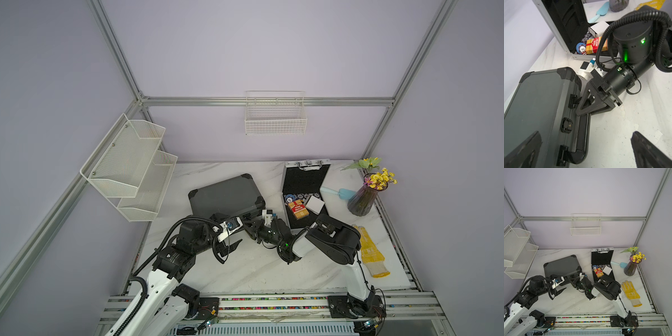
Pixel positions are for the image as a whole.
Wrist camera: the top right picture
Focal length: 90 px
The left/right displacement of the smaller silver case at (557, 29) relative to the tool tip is 10.7 centimeters to the left.
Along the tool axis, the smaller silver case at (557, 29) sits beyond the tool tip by 31.0 centimeters.
